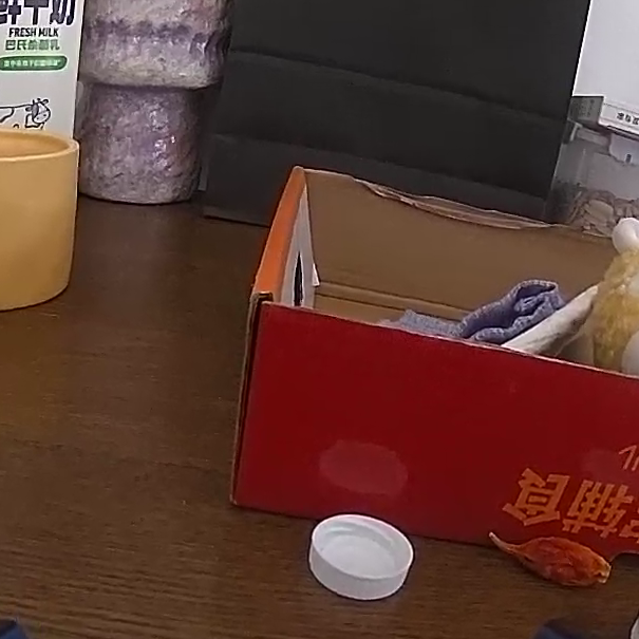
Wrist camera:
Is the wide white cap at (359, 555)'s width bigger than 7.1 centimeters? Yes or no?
No
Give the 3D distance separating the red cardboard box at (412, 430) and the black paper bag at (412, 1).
40.9 centimeters
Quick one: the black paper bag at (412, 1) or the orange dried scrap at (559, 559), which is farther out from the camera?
The black paper bag
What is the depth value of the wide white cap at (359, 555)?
22.4 centimeters
